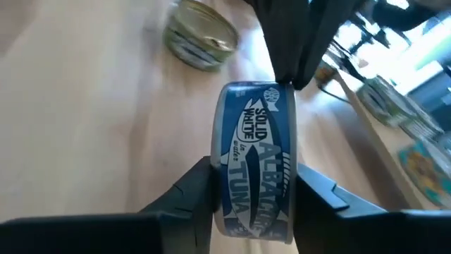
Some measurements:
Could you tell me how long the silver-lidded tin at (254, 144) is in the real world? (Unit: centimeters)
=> 6.6 cm
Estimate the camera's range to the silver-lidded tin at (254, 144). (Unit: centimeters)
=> 8.6 cm
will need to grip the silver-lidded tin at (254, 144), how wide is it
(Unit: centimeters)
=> 3.2 cm
